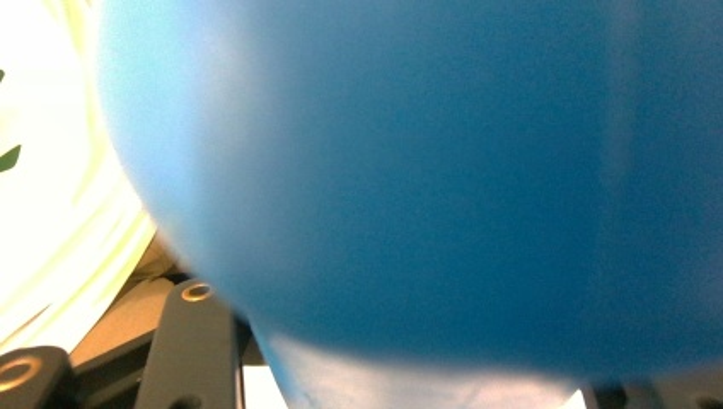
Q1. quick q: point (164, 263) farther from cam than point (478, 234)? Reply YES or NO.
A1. YES

